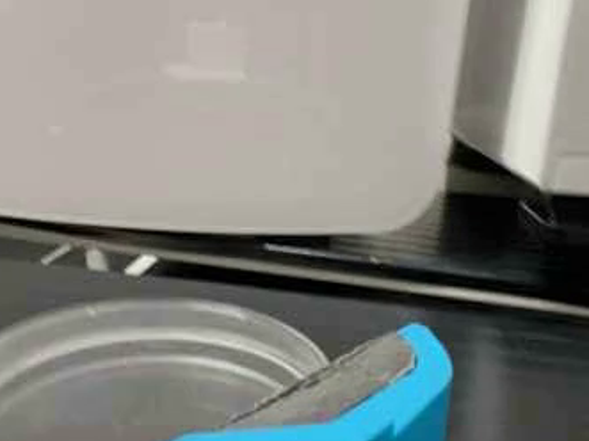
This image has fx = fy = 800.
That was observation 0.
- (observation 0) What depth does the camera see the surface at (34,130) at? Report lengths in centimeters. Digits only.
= 38.2
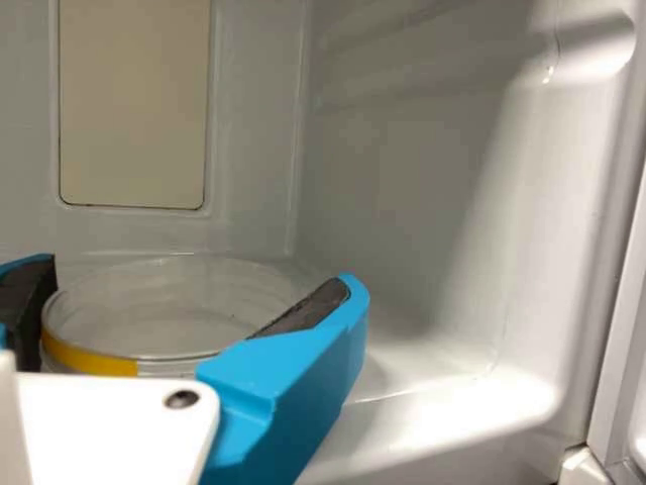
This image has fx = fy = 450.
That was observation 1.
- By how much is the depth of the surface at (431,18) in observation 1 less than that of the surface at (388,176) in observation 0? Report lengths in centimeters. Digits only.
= 14.5
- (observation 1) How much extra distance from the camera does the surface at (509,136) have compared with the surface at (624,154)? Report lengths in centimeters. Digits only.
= 3.5
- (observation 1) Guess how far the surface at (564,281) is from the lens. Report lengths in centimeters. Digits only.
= 16.3
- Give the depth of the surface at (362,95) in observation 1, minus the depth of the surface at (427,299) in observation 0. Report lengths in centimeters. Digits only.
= -9.2
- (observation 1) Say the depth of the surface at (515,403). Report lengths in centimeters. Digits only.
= 16.8
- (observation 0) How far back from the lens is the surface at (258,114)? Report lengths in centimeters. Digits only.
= 36.7
